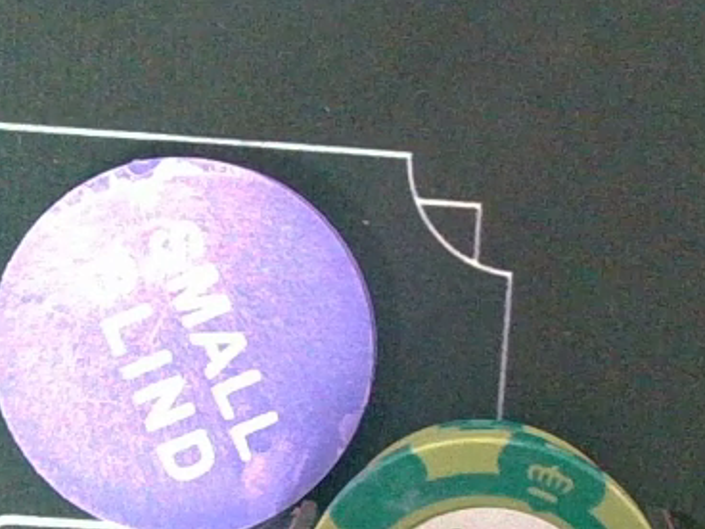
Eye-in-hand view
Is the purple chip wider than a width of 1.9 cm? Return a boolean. True
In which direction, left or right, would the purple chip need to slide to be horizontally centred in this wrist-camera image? Right.
